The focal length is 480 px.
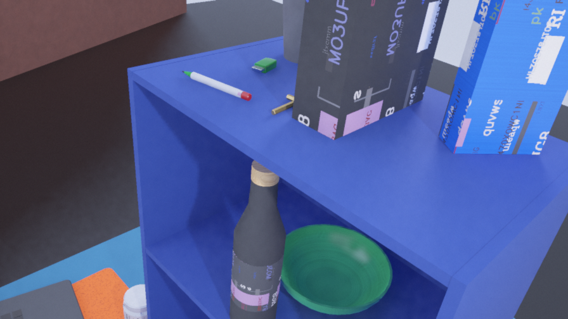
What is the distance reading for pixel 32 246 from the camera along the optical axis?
219.2 centimetres

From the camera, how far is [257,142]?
1.484 feet

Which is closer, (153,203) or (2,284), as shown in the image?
(153,203)

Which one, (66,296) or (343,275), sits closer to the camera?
(343,275)

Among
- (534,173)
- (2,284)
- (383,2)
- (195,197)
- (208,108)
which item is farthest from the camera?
(2,284)

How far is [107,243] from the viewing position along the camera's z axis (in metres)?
1.112

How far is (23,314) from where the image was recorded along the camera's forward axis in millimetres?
912

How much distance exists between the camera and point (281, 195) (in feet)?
2.794

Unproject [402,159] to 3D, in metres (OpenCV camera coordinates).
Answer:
(0.111, 0.000, 0.450)

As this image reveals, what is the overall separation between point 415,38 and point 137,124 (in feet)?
1.135

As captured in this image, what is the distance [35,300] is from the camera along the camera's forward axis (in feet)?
3.094

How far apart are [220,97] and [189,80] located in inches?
2.14

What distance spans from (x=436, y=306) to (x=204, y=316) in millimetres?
440

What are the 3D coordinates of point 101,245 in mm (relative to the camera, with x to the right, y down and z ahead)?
(-420, 199, 1105)

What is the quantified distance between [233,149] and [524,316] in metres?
1.914

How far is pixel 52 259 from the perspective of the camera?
7.015 feet

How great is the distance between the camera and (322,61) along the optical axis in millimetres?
447
